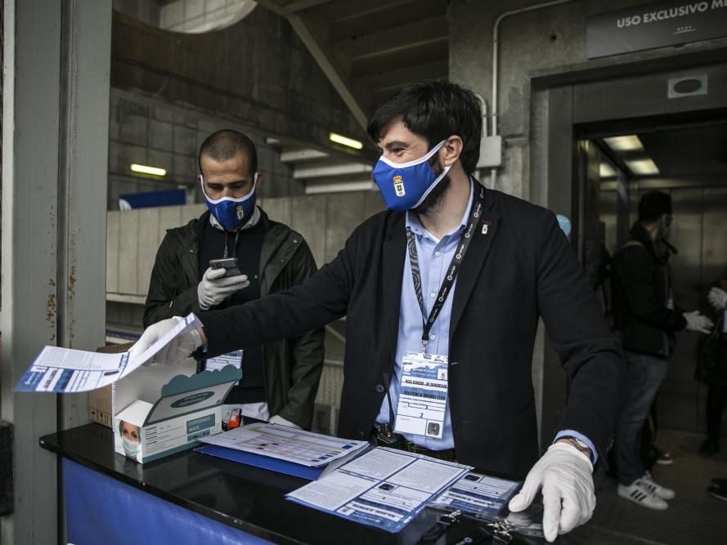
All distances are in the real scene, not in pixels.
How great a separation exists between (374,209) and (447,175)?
319cm

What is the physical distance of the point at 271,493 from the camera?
1.17m

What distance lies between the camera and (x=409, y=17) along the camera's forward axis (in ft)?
17.7

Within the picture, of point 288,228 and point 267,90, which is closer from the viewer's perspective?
point 288,228

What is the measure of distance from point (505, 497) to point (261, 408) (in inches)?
52.8

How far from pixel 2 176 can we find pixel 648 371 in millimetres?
3765

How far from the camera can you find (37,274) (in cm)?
159

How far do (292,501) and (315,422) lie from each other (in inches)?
144

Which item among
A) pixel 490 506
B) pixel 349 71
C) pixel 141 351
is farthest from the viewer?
pixel 349 71

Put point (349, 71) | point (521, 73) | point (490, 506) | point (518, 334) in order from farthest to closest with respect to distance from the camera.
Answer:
point (349, 71) → point (521, 73) → point (518, 334) → point (490, 506)

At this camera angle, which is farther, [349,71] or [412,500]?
[349,71]

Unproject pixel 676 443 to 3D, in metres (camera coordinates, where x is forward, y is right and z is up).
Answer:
(4.89, 2.85, -1.56)

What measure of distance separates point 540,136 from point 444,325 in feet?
7.81

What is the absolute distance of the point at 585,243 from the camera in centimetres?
383

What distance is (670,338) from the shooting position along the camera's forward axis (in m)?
3.67

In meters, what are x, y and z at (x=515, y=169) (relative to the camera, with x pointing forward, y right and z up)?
(3.49, 0.99, 0.67)

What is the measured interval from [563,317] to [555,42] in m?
2.46

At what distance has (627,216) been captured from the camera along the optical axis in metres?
5.38

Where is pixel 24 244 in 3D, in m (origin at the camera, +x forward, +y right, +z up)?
(1.56, -0.97, 0.08)

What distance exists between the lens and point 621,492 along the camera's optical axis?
3708 mm

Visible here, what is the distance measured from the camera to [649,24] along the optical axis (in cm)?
297

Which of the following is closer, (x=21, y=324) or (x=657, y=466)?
(x=21, y=324)

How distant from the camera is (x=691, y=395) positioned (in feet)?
16.7
